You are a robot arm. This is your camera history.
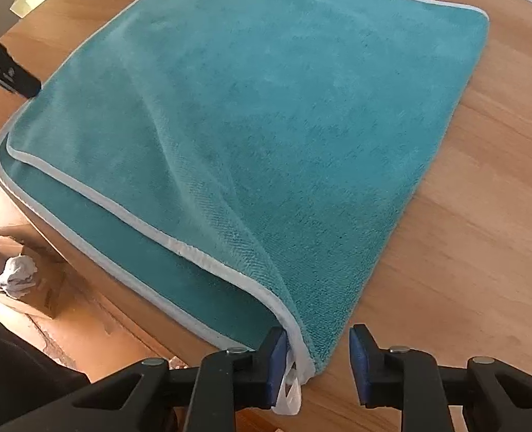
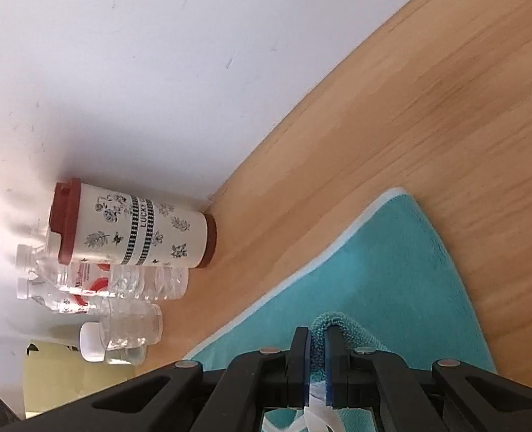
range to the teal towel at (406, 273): 203mm
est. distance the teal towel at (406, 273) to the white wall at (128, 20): 248mm
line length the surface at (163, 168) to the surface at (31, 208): 176mm
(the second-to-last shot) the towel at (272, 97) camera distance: 247mm
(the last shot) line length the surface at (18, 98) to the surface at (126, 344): 355mm
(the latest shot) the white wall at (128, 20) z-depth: 233mm
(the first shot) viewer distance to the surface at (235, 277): 187mm
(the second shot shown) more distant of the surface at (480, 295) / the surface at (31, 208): The surface at (31, 208)
